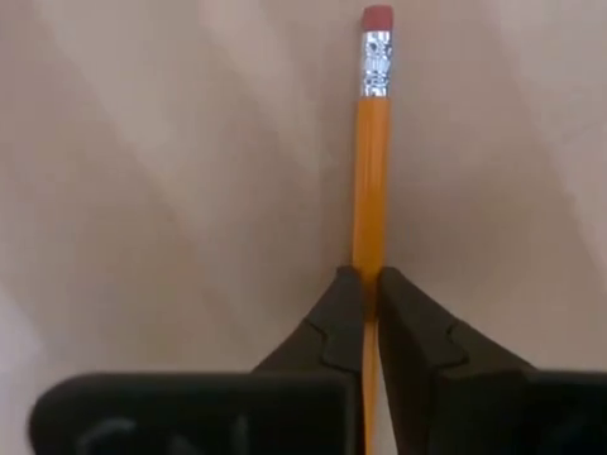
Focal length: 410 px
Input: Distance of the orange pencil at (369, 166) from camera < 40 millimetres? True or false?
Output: false
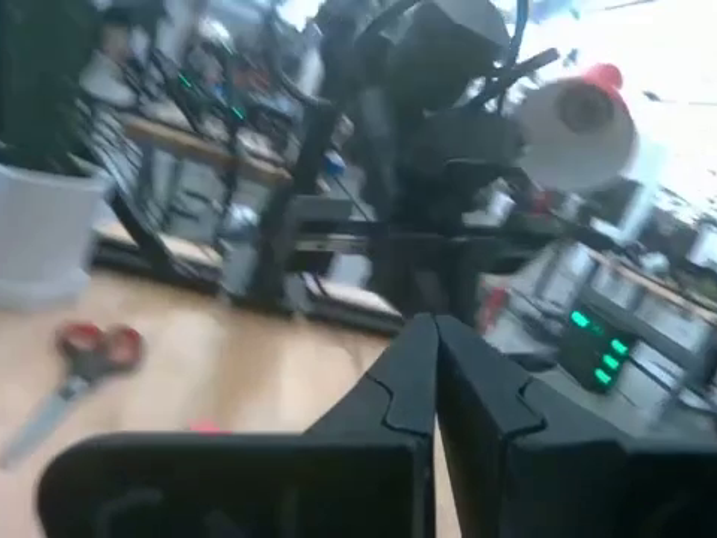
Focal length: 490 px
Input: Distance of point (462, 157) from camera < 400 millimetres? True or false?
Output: true
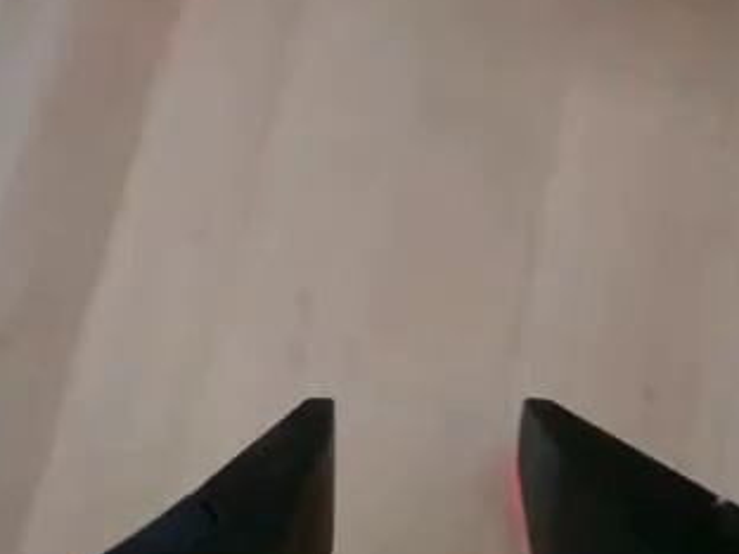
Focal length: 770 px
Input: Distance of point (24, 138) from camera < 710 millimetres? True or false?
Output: true
